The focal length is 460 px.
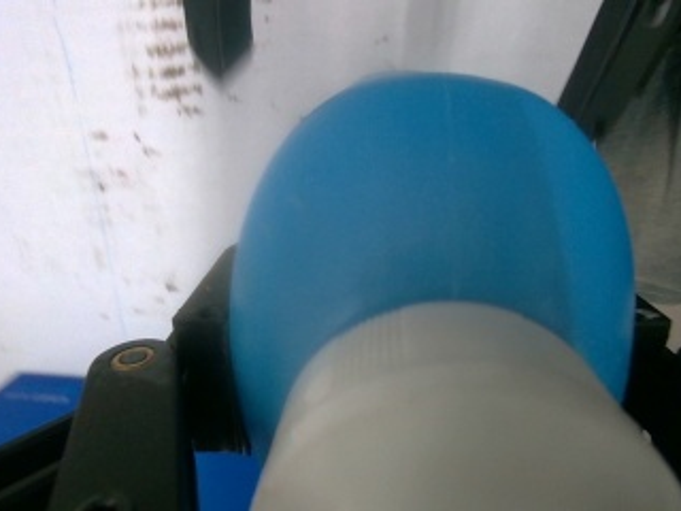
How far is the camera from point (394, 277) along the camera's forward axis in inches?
3.05

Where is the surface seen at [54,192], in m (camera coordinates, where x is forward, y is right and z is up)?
(0.296, -0.181, 0.040)

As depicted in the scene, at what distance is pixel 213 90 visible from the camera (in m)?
0.262

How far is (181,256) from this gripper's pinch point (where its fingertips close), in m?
0.223

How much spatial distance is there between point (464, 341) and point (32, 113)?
0.308 meters

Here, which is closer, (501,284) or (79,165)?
(501,284)

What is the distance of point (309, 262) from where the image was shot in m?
0.083

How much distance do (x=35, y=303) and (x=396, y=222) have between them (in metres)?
0.338

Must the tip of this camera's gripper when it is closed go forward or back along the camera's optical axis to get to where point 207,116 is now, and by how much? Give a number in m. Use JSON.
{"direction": "forward", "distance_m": 0.155}

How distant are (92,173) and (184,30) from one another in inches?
4.13

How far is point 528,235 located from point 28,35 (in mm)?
300

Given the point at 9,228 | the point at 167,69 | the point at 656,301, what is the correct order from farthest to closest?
the point at 656,301 → the point at 9,228 → the point at 167,69

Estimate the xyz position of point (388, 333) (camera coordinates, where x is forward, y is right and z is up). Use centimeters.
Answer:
(6.7, 0.7, -1.1)

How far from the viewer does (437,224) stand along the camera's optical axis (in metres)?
0.078

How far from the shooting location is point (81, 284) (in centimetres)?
31.9

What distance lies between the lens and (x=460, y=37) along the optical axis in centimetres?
23.9

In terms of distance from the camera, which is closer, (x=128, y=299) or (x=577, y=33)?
(x=577, y=33)

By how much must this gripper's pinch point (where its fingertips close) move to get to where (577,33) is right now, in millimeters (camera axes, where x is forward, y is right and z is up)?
(120, 109, 122)

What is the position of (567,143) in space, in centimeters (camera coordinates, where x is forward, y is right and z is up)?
(8.4, 4.2, 2.1)

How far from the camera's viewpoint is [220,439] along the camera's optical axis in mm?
95

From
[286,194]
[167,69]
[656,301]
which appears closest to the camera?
[286,194]

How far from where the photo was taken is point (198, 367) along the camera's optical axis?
94 millimetres

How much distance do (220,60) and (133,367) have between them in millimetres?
82

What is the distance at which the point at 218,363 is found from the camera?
0.308ft

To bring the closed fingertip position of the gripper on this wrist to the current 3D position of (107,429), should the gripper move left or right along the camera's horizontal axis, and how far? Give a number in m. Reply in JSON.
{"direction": "left", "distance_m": 0.048}

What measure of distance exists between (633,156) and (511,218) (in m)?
0.380

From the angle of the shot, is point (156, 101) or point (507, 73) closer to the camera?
point (507, 73)
